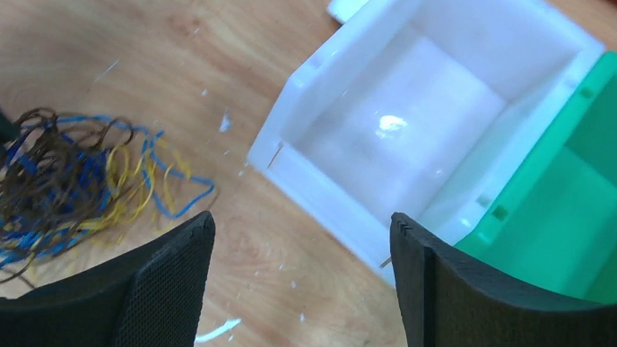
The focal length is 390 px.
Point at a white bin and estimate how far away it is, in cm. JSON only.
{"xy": [418, 105], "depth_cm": 28.7}
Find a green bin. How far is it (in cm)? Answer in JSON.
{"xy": [589, 228], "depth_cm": 27.5}
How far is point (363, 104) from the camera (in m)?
0.282
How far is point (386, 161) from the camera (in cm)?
27.4
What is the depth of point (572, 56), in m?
0.225
